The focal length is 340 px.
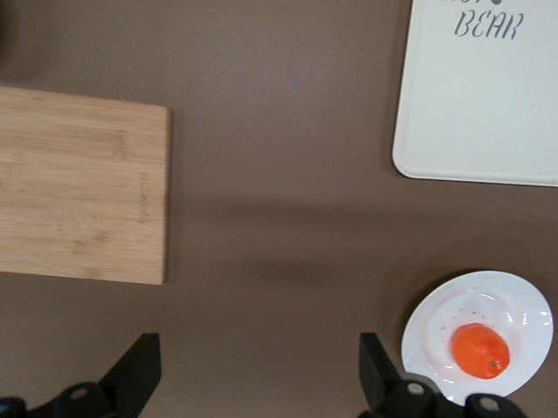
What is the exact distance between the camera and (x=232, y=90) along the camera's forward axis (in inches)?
16.63

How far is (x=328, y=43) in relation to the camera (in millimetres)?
416

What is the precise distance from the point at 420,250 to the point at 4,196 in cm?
56.1

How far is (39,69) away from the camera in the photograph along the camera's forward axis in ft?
1.33

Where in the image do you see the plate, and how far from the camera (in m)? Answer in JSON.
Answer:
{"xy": [510, 300], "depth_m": 0.493}

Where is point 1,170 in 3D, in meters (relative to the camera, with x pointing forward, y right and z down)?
(0.419, -0.351, -0.053)

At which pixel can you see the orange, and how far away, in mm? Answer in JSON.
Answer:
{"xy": [479, 351], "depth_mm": 465}

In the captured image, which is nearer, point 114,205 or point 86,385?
point 86,385

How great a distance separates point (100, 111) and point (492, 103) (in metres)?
0.50

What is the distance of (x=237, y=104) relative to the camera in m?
0.43

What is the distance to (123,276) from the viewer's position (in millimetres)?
459

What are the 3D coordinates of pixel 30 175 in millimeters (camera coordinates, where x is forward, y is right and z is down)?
(422, -316, -47)

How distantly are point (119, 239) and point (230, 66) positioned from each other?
0.27m

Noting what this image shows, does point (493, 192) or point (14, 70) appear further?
point (493, 192)

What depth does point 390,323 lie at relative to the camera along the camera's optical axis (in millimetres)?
510

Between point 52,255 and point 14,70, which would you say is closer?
point 14,70

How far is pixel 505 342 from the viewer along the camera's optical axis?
47.6 centimetres

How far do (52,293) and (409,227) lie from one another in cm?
51.2

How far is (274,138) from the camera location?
439mm
